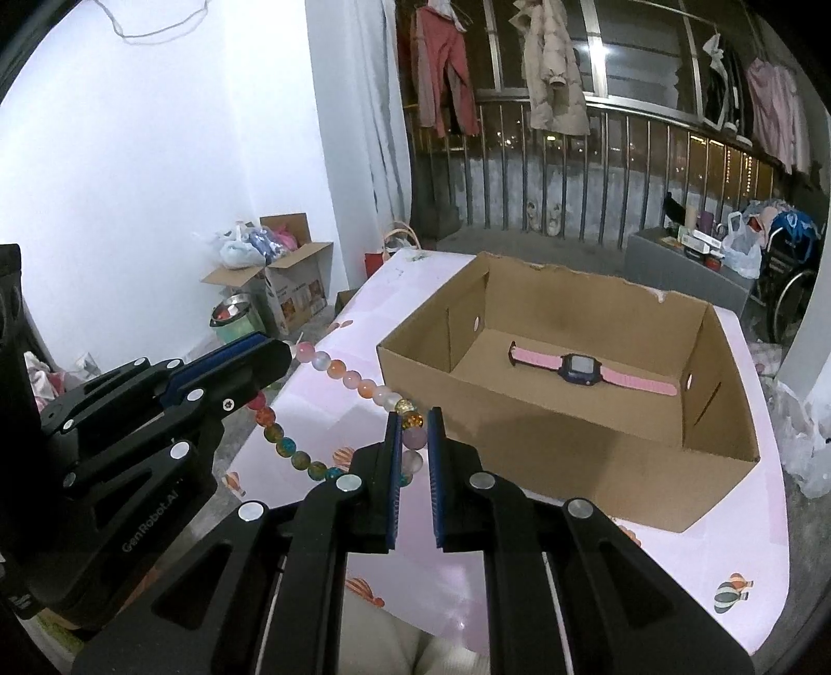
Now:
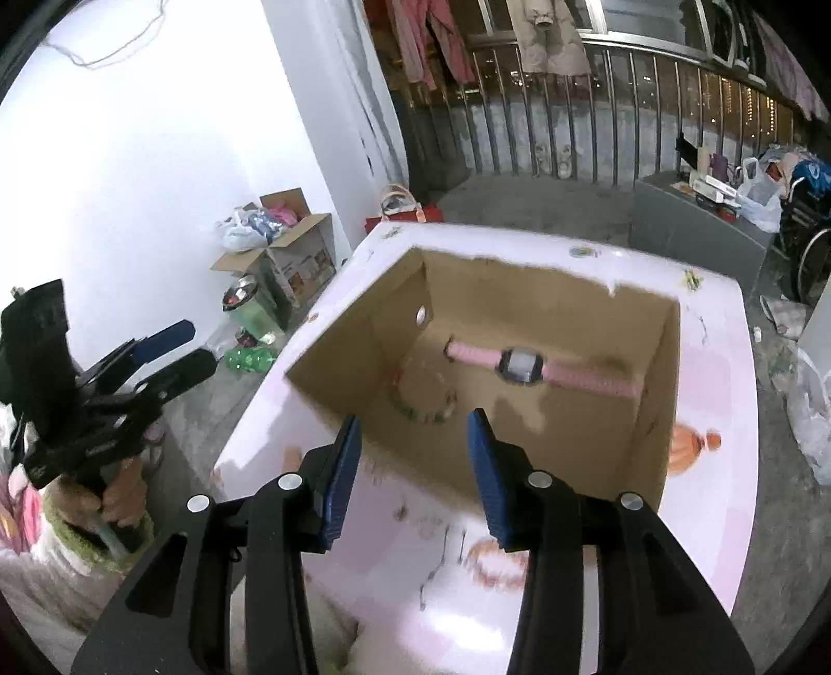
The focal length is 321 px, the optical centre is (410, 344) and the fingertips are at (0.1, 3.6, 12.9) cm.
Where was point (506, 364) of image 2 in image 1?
[568, 365]
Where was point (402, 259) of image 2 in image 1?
[473, 260]
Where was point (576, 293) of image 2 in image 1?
[629, 299]
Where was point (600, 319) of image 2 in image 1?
[647, 324]
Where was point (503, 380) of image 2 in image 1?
[565, 380]
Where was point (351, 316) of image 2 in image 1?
[434, 304]
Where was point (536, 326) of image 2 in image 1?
[589, 333]
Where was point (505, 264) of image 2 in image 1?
[571, 272]
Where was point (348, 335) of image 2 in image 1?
[430, 322]
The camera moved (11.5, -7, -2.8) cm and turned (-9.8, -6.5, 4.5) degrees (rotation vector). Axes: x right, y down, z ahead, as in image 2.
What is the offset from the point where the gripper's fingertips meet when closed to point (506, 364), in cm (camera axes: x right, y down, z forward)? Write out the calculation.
In image 1: (568, 365)
Lens distortion: too large to triangulate
Depth by eye ≈ 34.4 cm
Right of the camera ≈ 10.6 cm
Down from the camera ≈ 2.2 cm
Offset = (right, down, depth) − fingertips = (10.6, 2.2, 34.4) − (0.1, 3.6, 12.9) = (10.5, -1.4, 21.5) cm
Between the fingers? no
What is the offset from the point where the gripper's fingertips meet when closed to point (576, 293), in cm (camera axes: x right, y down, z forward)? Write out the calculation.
In image 1: (629, 299)
Lens distortion: too large to triangulate
Depth by eye ≈ 29.2 cm
Right of the camera ≈ 17.0 cm
Down from the camera ≈ -5.2 cm
Offset = (right, down, depth) − fingertips = (17.0, -5.2, 29.2) − (0.1, 3.6, 12.9) = (16.9, -8.8, 16.3) cm
Between the fingers? no
